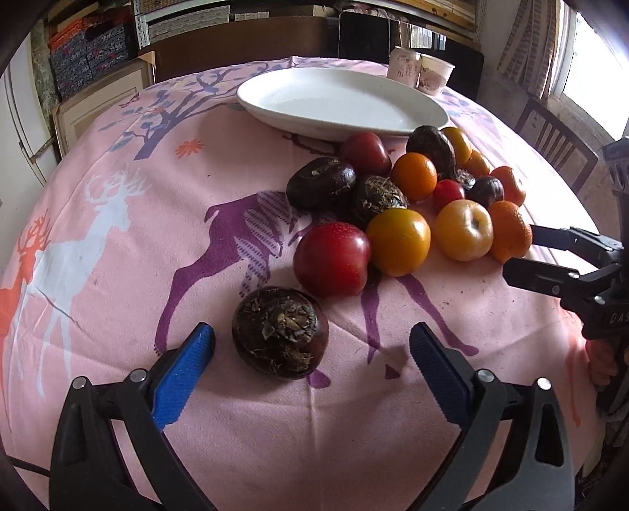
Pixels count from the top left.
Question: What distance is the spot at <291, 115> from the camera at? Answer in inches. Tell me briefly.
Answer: The spot at <291, 115> lies at roughly 6.6 inches from the camera.

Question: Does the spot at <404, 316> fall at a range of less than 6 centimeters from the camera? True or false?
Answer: false

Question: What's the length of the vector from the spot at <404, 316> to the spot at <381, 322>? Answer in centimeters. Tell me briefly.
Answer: The spot at <404, 316> and the spot at <381, 322> sit about 1.4 centimeters from each other.

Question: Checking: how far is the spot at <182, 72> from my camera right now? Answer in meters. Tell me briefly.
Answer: The camera sees the spot at <182, 72> at a depth of 0.746 meters.

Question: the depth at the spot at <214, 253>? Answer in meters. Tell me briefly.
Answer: The camera is separated from the spot at <214, 253> by 0.142 meters.

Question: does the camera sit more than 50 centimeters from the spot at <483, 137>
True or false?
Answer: false

